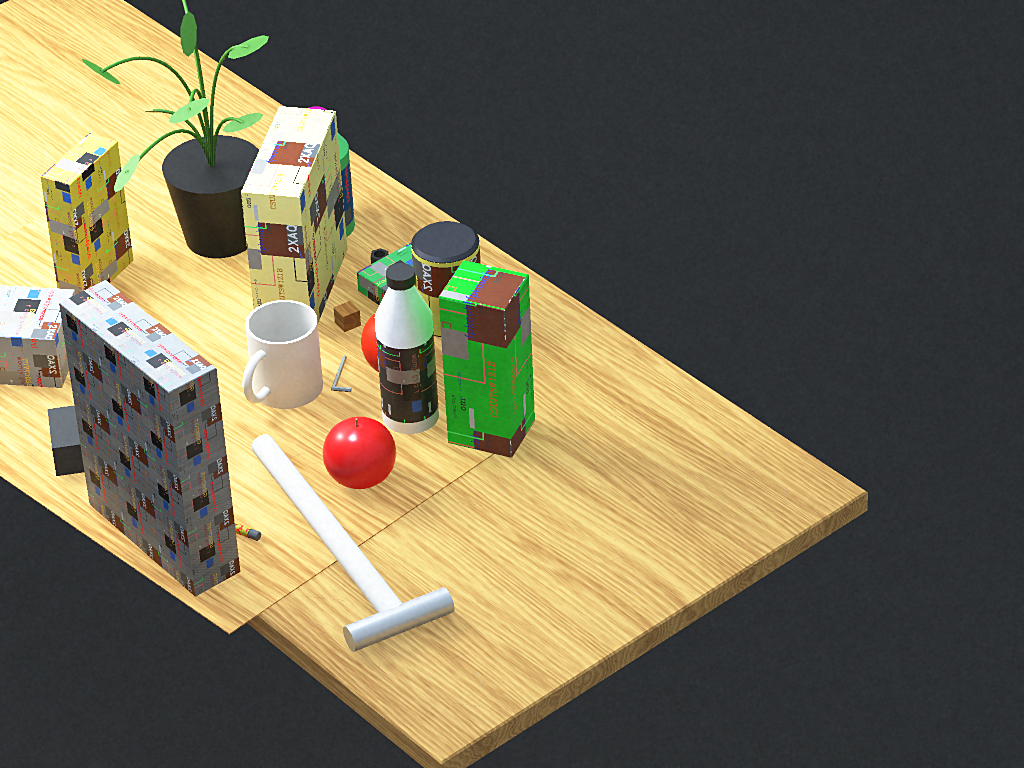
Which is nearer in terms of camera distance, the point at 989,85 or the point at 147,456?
the point at 147,456

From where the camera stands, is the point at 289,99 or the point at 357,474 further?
the point at 289,99

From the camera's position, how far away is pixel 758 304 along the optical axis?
206.83 inches

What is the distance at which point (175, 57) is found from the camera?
421.3 centimetres

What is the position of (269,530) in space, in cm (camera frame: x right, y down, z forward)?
(-24.9, 15.0, 351.8)

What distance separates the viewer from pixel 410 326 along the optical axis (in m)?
3.545

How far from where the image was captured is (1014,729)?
14.834 ft

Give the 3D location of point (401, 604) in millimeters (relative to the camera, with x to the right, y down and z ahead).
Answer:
(-109, 218, 3387)

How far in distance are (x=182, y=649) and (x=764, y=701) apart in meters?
0.800

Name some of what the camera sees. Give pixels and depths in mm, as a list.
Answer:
- mug (283, 355): 3625 mm

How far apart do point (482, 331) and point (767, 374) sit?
1.673m

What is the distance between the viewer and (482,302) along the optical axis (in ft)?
11.422

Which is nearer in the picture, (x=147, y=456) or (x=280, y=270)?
(x=147, y=456)

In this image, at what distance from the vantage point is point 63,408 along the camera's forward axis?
3624 millimetres

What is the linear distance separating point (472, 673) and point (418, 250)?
1.837ft

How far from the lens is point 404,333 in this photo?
11.633ft

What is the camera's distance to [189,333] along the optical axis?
3.779 metres

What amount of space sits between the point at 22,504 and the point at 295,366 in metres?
1.412
